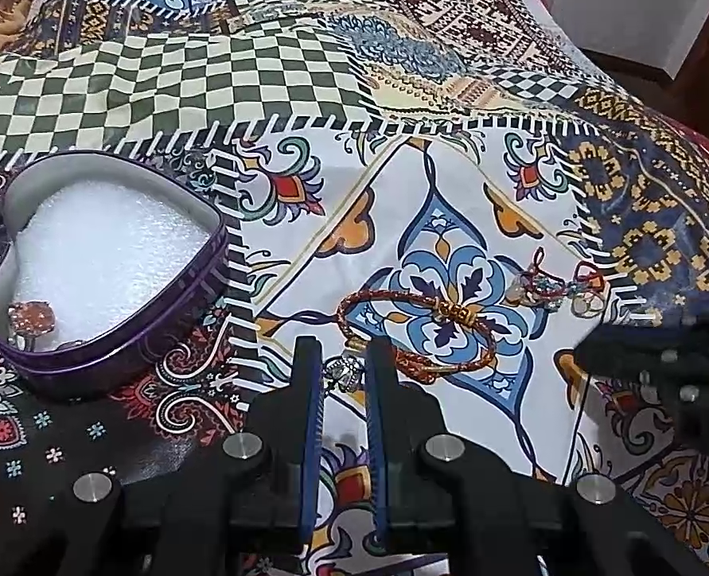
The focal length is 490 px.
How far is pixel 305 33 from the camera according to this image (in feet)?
0.965

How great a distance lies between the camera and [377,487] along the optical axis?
80mm

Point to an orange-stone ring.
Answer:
[29,316]

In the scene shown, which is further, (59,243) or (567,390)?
(567,390)

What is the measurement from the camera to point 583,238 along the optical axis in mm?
261

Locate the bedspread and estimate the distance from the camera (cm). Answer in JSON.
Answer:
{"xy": [153, 90], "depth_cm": 24.2}

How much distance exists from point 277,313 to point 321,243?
4.2 centimetres

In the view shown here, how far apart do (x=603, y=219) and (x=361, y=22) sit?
0.827 ft

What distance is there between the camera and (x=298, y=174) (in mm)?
225

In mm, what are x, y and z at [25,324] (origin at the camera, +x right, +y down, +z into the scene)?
(-112, 16, 140)

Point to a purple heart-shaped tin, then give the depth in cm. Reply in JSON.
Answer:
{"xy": [153, 305], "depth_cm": 15.4}

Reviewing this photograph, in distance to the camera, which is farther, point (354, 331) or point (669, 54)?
point (669, 54)

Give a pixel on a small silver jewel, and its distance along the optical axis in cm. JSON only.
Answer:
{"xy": [344, 372], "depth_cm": 18.7}

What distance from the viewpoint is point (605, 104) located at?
13.22 inches

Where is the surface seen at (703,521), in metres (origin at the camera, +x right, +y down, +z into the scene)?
(0.155, 0.111, 0.160)

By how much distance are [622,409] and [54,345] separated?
240 mm

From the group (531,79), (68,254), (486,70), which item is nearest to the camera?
(68,254)

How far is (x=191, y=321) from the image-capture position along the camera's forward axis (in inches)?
7.23

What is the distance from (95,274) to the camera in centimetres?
16.6

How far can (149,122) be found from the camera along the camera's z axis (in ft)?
0.743

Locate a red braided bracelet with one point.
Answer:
(415, 326)

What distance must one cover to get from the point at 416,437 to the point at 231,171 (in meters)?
0.173
